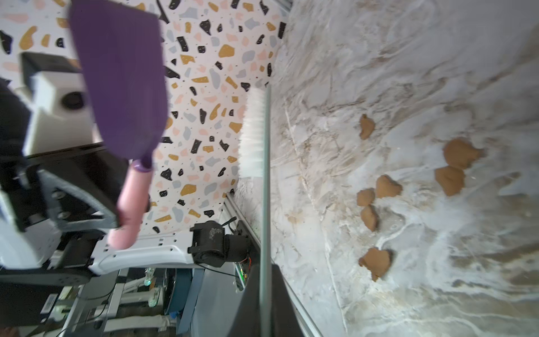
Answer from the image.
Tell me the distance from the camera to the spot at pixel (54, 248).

I'd say 377 mm.

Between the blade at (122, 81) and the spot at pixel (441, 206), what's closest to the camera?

Closer: the blade at (122, 81)

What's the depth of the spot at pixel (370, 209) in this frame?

The spot at pixel (370, 209) sits about 251 mm away.

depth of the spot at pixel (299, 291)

About 326 mm.

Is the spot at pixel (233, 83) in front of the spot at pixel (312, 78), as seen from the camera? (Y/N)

N.

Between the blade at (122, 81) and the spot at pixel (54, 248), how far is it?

It's about 477 mm.

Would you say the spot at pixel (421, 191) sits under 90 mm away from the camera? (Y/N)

N.

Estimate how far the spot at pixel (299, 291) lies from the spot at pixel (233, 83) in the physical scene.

They're about 654 mm apart.

